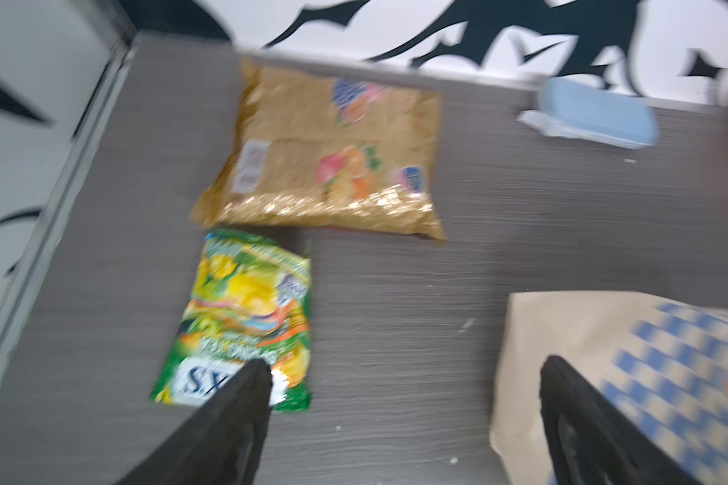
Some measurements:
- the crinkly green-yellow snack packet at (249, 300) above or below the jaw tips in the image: above
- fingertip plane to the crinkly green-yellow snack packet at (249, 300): 165 mm
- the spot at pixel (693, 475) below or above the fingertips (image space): below
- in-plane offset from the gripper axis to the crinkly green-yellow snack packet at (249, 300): 138 mm left, then 129 mm down
